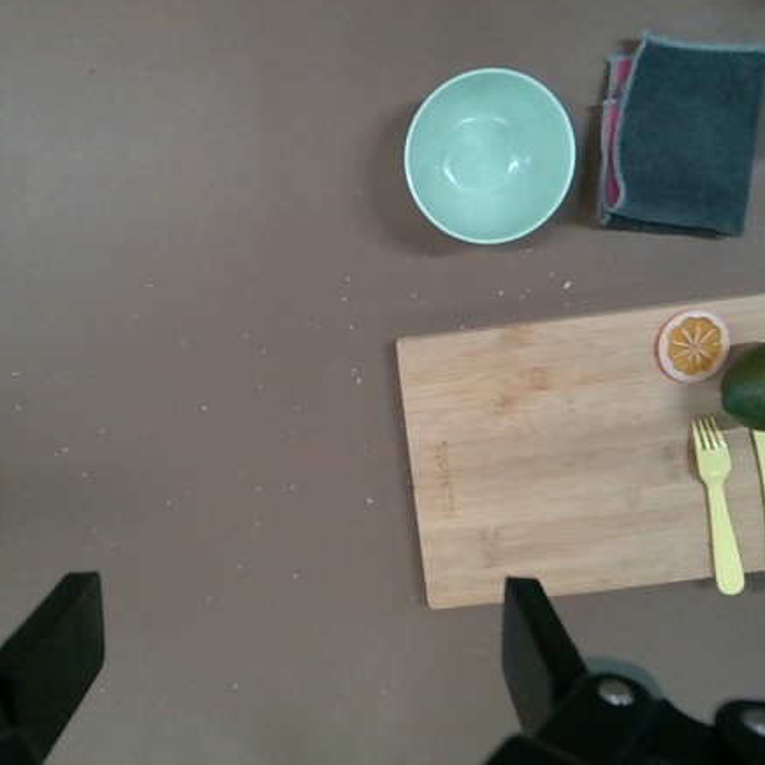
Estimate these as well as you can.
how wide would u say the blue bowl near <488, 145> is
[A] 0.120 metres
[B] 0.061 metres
A
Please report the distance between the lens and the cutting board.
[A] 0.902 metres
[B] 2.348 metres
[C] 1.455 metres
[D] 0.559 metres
D
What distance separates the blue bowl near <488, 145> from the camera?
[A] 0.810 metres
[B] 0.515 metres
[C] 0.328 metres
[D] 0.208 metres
B
